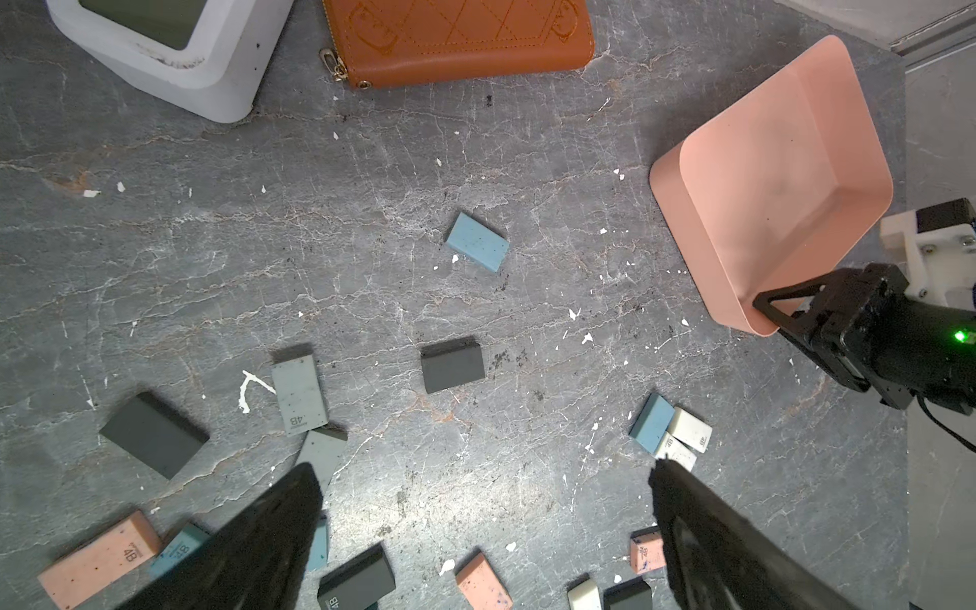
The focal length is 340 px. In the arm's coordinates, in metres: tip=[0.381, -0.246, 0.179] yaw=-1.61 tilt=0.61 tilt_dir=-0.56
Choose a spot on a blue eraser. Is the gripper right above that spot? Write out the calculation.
Blue eraser: pixel (477, 248)
Going straight down, the gripper lands at: (413, 379)
Gap right in the image ~ 0.045 m
Gap up in the image ~ 0.089 m
Image right, in the arm's axes = (cos(yaw), sin(yaw)) = (cos(-1.61), sin(-1.61)) = (-0.039, -0.999)
Image up, in the arm's axes = (-sin(yaw), cos(yaw)) = (0.999, -0.039)
Move = gap right * image right + gap up * image up = 0.045 * (-0.039, -0.999) + 0.089 * (0.999, -0.039) = (0.087, -0.048) m
New position = tip + move = (0.381, -0.246) + (0.087, -0.048) = (0.468, -0.294) m
Distance to move = sqrt(0.087**2 + (-0.048)**2) = 0.099 m
Lined up (within 0.02 m)? 0.099 >= 0.02, so no
